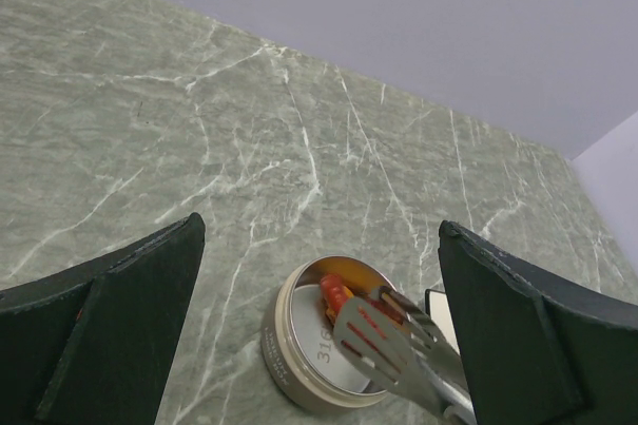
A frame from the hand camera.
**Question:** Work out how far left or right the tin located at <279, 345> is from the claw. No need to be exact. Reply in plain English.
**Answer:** Something like 0.03 metres left.

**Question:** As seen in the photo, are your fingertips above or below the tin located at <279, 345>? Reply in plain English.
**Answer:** The fingertips appear above the tin located at <279, 345> in the photo.

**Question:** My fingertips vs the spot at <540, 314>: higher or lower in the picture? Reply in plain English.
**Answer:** The fingertips are higher in the picture.

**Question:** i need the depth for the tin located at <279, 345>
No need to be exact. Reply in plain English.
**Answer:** 0.29 metres or so.

